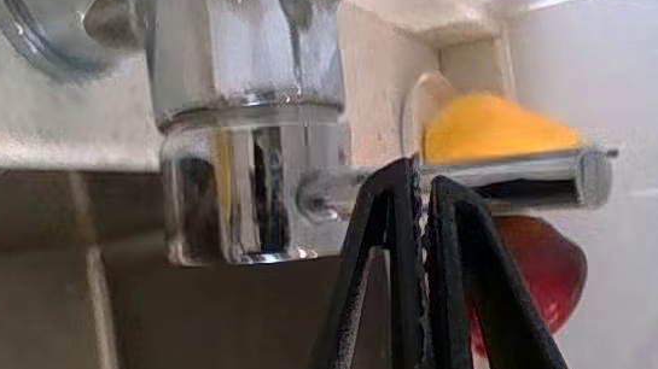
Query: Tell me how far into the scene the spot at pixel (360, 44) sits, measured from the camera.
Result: Its depth is about 18.4 inches.
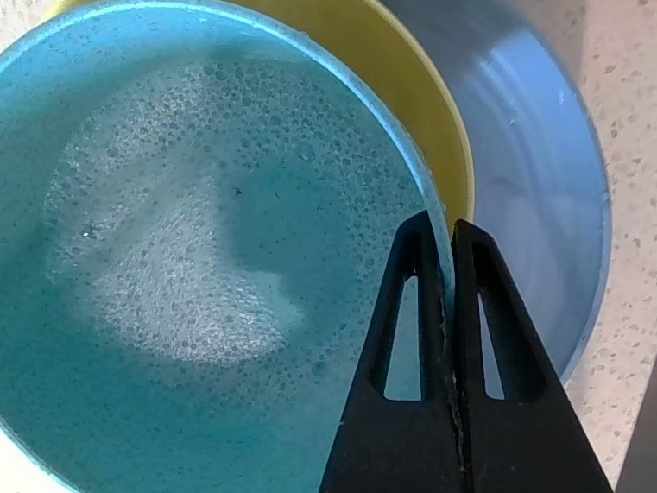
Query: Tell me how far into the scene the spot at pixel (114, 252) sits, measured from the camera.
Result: Its depth is about 7.7 inches.
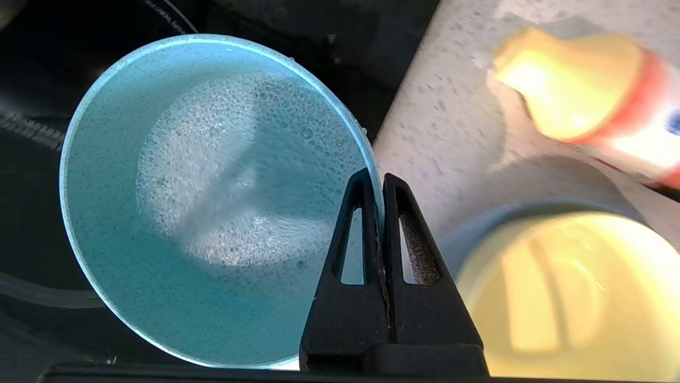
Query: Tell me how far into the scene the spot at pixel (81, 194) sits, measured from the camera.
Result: Its depth is about 6.2 inches.
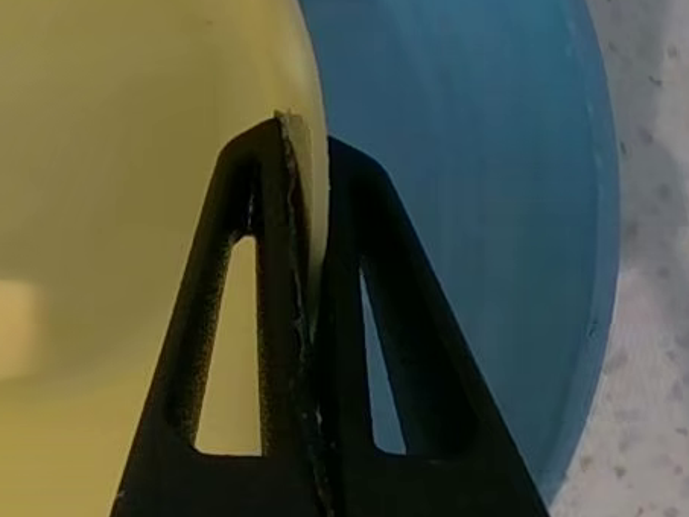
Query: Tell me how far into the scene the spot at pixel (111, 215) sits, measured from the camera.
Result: Its depth is about 6.7 inches.
